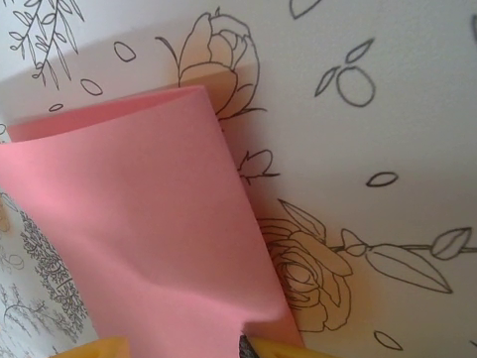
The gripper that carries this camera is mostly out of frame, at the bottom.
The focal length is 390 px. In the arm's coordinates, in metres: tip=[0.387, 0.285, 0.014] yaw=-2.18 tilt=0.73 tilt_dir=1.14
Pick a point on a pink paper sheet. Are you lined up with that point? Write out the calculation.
Pink paper sheet: at (129, 183)
Where the gripper would land if lowered straight down: (210, 332)
Gap right in the image ≈ -0.019 m
Gap up in the image ≈ 0.039 m
Image right, in the arm's axes = (cos(yaw), sin(yaw)) = (cos(-2.18), sin(-2.18)) = (-0.572, -0.820)
Image up, in the arm's axes = (-sin(yaw), cos(yaw)) = (0.820, -0.572)
Move = gap right × image right + gap up × image up = -0.019 × (-0.572, -0.820) + 0.039 × (0.820, -0.572) = (0.043, -0.007) m
Goal = tip + move = (0.387, 0.285) + (0.043, -0.007) = (0.430, 0.278) m
Distance to move = √(0.043² + (-0.007)²) = 0.044 m
Lined up (within 0.02 m)? 0.044 ≥ 0.02, so no
